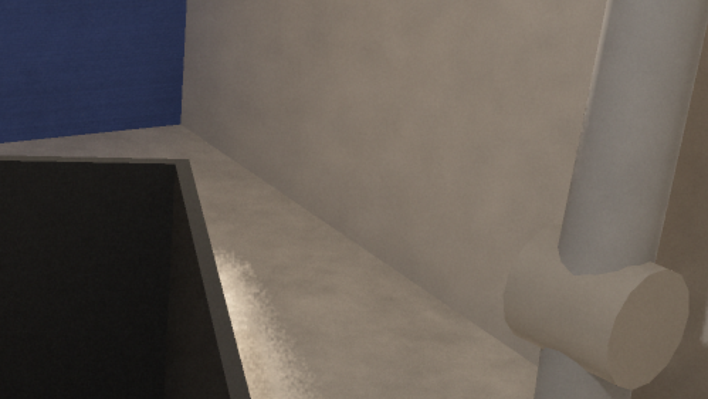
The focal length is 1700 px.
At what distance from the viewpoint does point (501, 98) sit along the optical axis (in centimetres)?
112.2

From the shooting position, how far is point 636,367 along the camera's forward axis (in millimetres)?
903

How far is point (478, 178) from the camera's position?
3.786 feet

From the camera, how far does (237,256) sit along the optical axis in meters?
1.26

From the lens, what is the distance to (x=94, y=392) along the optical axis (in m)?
0.97

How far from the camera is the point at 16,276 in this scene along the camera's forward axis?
0.94 meters

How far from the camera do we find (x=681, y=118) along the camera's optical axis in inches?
34.62

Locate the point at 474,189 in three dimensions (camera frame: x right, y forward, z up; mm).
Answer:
(82, 1160, 7)

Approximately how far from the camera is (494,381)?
109.7 cm

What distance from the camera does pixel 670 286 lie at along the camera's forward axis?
0.90m
